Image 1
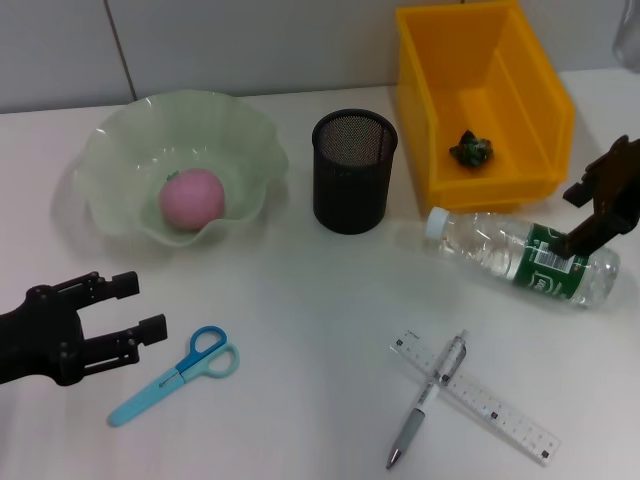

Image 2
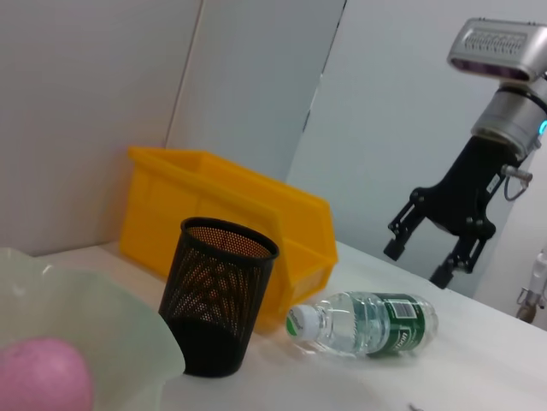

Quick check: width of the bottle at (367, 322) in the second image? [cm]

6 cm

